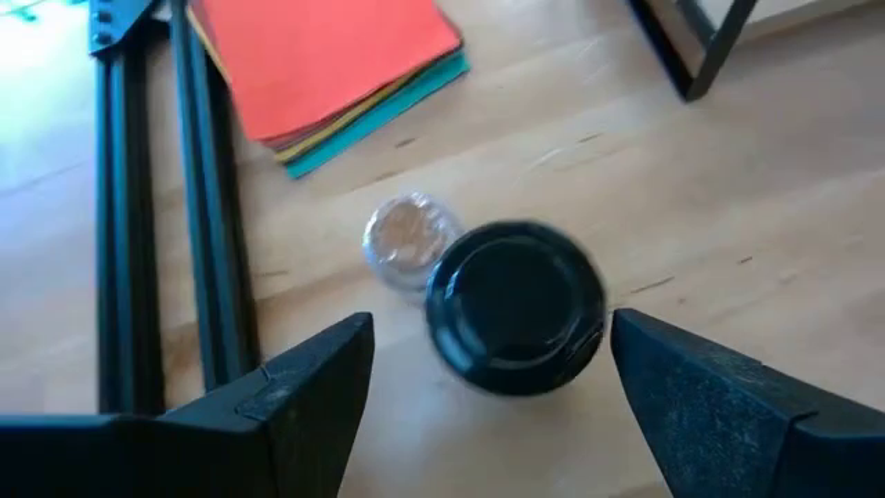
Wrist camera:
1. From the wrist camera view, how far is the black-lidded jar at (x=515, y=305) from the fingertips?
10 millimetres
